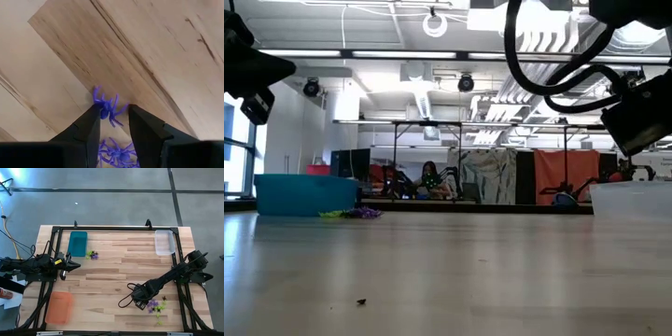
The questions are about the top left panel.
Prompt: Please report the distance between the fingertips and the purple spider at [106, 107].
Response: around 0.9 cm

